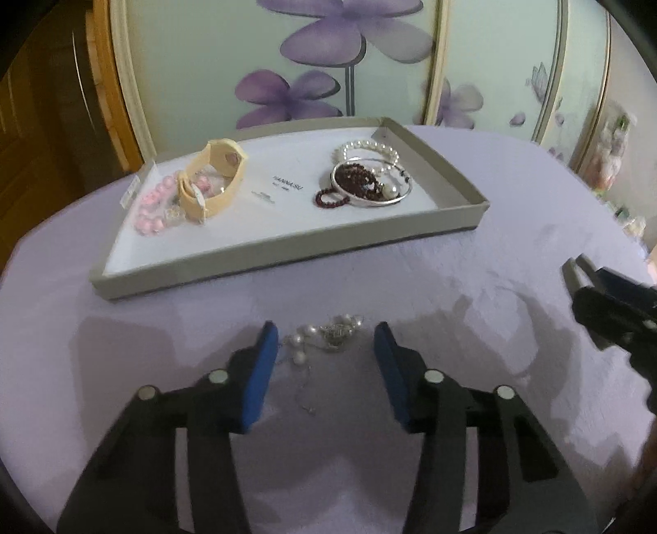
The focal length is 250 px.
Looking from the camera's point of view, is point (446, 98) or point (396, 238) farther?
point (446, 98)

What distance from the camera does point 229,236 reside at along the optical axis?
17.1 cm

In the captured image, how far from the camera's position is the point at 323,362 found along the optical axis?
0.118 meters

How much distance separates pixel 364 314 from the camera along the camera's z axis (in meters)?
0.135

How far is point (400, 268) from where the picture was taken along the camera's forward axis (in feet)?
0.509

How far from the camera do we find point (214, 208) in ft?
0.586

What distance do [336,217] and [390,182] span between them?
0.072 meters

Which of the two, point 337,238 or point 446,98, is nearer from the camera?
point 337,238

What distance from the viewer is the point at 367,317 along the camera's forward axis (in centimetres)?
13.4

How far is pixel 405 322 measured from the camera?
5.20 inches

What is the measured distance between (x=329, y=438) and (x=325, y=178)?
0.200 m

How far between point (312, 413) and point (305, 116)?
0.666 meters

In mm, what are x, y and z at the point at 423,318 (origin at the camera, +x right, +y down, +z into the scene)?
(54, 28, 133)

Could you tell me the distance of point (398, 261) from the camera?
0.158 metres

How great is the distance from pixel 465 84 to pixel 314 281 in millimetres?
916

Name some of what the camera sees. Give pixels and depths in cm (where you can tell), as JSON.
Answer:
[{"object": "beige watch", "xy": [216, 181], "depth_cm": 21.7}, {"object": "grey tray", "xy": [288, 257], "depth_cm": 14.9}, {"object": "pearl bracelet", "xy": [372, 146]}, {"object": "silver ring", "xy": [366, 185]}]

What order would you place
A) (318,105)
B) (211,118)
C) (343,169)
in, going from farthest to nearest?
(318,105) → (211,118) → (343,169)

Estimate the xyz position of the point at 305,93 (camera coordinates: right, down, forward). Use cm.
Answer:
(-5.5, -44.2, 52.5)
